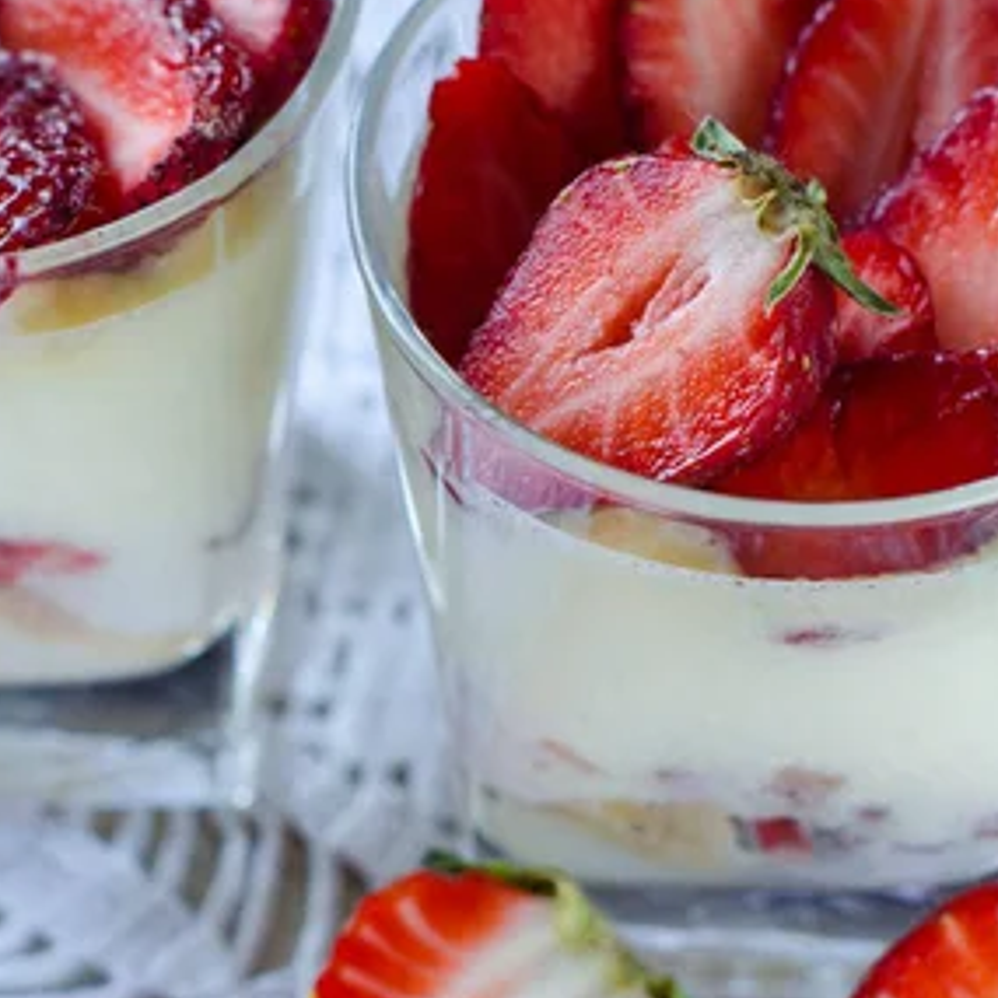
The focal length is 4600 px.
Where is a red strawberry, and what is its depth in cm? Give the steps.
Location: (667, 313)
Edge pixels: (506, 411), (828, 215)
Apparent size = sqrt((828 - 506)^2 + (411 - 215)^2) = 377 px
Actual size: about 3.1 cm
Depth = focal length * actual size / apparent size = 4600 * 3.1 / 377 = 37.8 cm
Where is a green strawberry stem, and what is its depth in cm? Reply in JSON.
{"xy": [663, 989], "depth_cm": 41.7}
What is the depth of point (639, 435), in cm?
38.1
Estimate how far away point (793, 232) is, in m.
0.374
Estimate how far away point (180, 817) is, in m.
0.462
